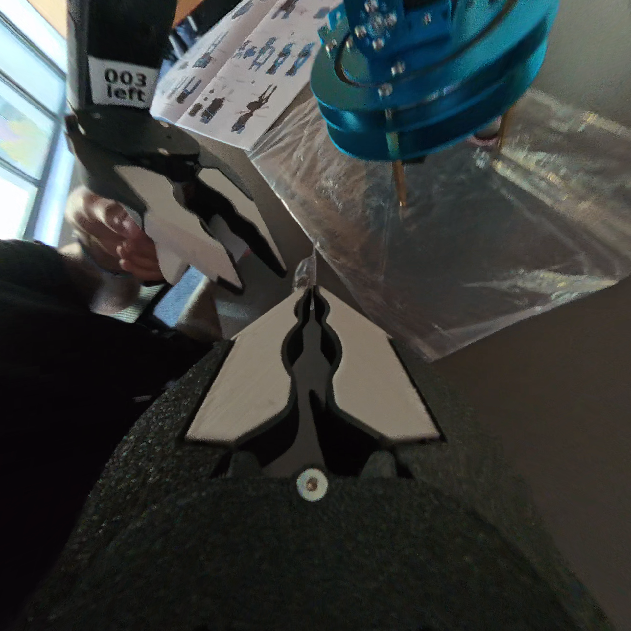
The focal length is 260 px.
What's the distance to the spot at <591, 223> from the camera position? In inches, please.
5 inches
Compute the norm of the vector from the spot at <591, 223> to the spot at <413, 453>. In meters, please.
0.17 meters
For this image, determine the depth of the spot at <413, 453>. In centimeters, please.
6 centimeters
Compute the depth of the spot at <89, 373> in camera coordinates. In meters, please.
0.25 meters
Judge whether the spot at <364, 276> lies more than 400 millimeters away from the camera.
No
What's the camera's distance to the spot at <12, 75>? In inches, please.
100 inches
